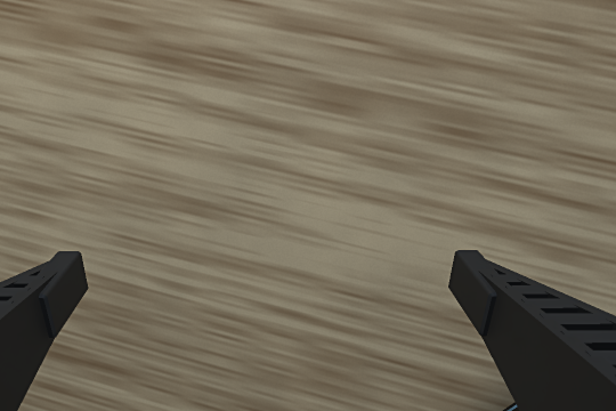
how much further forward from the fingertips to the point at [139, 19]
0.141 m
how much further forward from the fingertips to the point at [501, 56]
0.113 m
Is the closest approach of the TCP's axis to the point at [139, 19] within 0.037 m? Yes or no?
No
